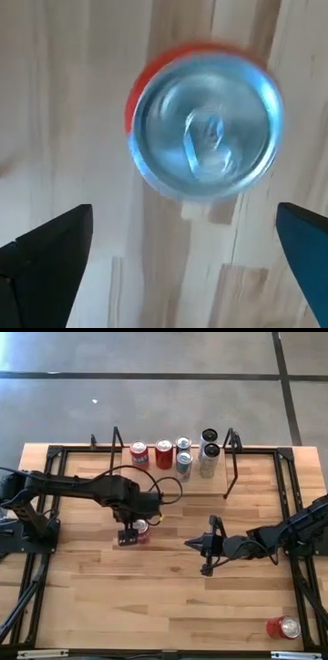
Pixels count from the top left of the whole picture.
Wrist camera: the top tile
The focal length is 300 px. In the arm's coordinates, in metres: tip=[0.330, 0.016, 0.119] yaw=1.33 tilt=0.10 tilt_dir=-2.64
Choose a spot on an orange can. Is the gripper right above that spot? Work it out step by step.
Orange can: at (204, 119)
Spot straight below the gripper: (185, 146)
Offset right in the picture ~ 0.006 m
Offset up in the picture ~ 0.035 m
Picture right, in the arm's axes = (cos(yaw), sin(yaw)) = (cos(1.33), sin(1.33)) = (0.238, 0.971)
Picture up, in the arm's axes = (-sin(yaw), cos(yaw)) = (-0.971, 0.238)
Move = offset right * picture right + offset up * picture up = 0.006 * (0.238, 0.971) + 0.035 * (-0.971, 0.238) = (-0.033, 0.014) m
New position = tip + move = (0.330, 0.016) + (-0.033, 0.014) = (0.297, 0.030) m
Length of the move = sqrt((-0.033)**2 + 0.014**2) = 0.036 m
Lined up (within 0.02 m)? 0.036 >= 0.02, so no
